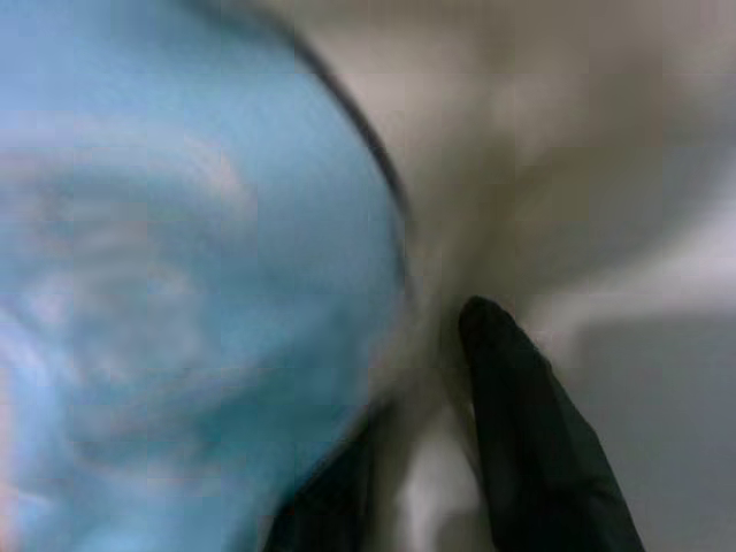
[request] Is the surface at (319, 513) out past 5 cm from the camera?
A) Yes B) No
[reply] A
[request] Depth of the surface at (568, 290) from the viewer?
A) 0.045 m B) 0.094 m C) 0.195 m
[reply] B
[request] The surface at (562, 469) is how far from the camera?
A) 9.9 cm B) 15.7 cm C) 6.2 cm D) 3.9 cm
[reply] C
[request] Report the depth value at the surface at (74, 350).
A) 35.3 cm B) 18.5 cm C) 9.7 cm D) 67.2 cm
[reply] C
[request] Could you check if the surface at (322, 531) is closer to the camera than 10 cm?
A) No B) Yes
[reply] B
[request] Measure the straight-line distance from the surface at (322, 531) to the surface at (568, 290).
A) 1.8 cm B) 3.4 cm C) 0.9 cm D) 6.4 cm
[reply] D
